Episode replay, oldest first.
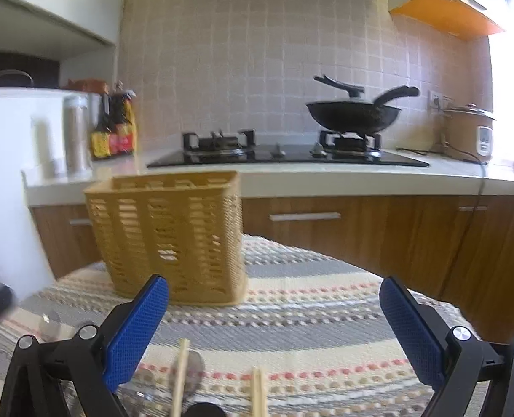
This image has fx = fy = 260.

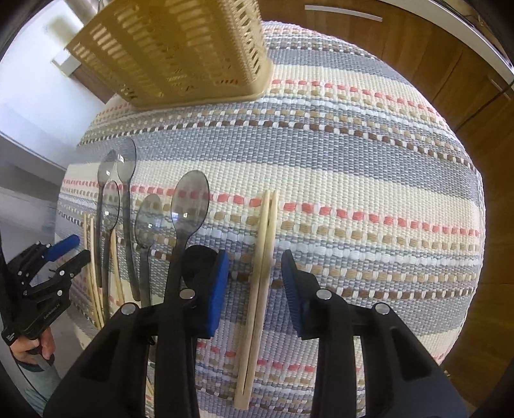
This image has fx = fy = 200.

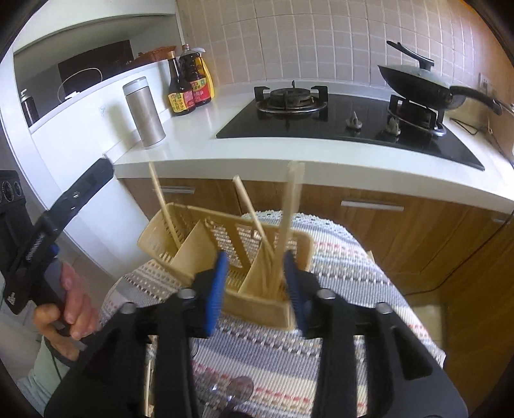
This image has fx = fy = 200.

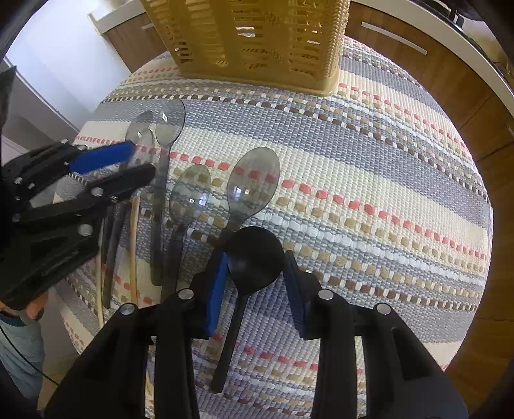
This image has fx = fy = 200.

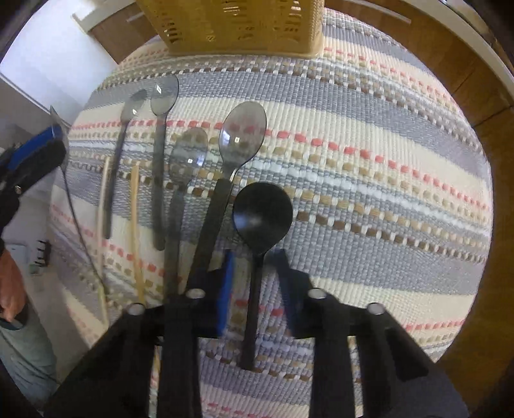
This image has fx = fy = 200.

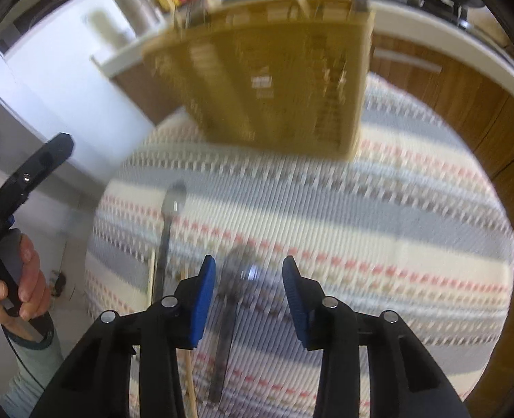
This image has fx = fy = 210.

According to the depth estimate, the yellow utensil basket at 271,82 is 130 millimeters from the camera.
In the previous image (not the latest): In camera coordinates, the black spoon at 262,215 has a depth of 124 millimeters.
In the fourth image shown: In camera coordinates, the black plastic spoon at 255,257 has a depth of 119 millimeters.
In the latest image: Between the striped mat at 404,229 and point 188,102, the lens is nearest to the striped mat at 404,229.
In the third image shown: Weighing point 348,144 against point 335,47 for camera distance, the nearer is point 348,144.
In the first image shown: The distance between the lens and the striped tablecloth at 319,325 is 249 millimeters.
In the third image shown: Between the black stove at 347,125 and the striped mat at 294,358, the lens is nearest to the striped mat.
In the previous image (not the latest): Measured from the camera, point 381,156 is 128 millimeters away.
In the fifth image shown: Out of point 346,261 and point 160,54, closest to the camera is point 346,261.
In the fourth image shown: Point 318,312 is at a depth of 71 millimeters.
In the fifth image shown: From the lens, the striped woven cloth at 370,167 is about 128 millimeters away.
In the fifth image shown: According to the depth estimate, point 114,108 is 176 millimeters from the camera.
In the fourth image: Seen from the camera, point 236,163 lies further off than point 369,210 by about 21 millimeters.
